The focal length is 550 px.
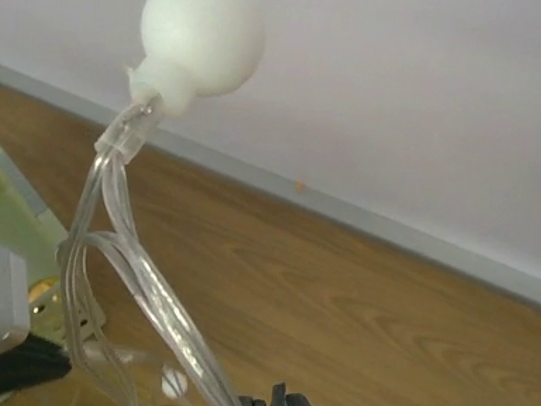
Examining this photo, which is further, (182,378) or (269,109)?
(269,109)

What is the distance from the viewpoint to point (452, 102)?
34.8 centimetres

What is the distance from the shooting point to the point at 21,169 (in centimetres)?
53.8

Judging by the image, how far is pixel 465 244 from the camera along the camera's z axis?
1.461 ft

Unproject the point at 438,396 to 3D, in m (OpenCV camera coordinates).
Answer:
(0.113, 0.130, 0.364)

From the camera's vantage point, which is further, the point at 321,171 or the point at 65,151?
the point at 65,151

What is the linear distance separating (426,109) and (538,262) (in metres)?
0.16

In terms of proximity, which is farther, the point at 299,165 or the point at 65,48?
the point at 65,48

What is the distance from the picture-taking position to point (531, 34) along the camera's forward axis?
286 millimetres

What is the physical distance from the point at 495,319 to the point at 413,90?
0.17 m

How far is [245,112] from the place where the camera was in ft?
1.57

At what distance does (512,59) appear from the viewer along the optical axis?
0.30 meters

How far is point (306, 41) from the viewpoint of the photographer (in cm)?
37.8

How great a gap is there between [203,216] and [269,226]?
0.06 m

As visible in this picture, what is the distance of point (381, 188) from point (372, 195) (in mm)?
16

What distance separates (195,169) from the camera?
0.51 metres

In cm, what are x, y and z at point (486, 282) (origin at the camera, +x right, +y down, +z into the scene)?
(16.7, 6.2, 42.3)
